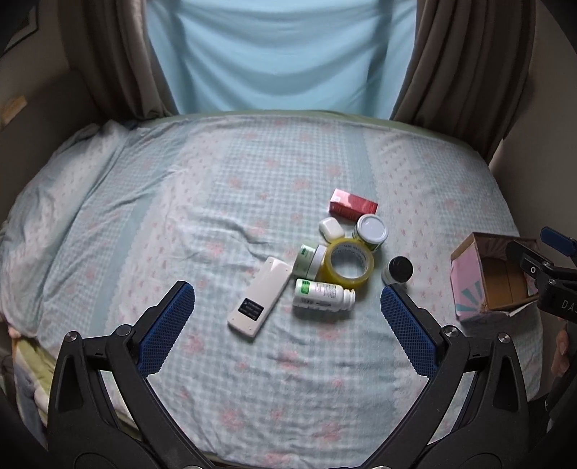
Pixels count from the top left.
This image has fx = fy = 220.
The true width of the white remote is 0.056 m.
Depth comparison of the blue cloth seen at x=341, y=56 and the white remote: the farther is the blue cloth.
